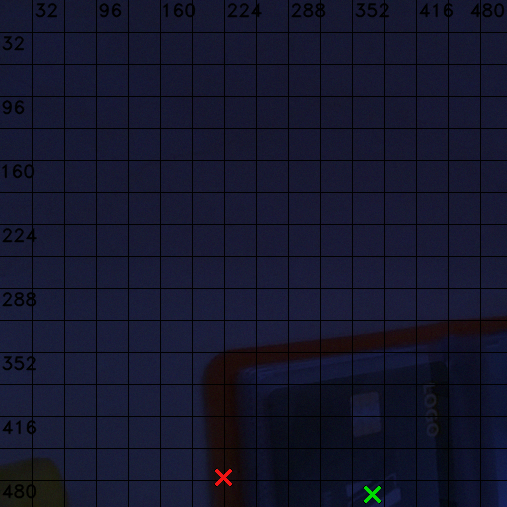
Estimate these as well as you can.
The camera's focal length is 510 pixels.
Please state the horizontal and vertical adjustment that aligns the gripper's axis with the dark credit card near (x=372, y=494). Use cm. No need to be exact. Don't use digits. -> Two centimetres right; three centimetres down
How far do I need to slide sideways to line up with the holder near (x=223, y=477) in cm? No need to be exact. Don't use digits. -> Two centimetres left
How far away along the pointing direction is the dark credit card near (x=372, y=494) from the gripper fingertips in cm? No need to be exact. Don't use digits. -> Three centimetres
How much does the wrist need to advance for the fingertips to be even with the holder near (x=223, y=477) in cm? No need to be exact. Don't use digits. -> Three centimetres
